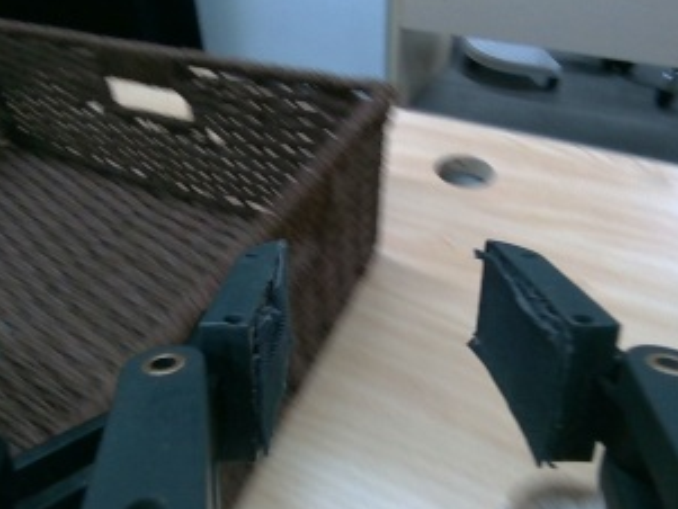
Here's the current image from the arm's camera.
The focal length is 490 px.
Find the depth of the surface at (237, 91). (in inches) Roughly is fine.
12 in or so.
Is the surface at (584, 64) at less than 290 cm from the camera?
Yes.
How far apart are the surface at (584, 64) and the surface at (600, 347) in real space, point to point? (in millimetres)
Close to 2293 mm.
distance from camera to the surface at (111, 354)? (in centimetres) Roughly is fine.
It's about 28 cm away.
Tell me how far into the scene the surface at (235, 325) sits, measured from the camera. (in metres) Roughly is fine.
The depth is 0.07 m.
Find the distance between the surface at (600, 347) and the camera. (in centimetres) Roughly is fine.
It's roughly 7 cm from the lens.
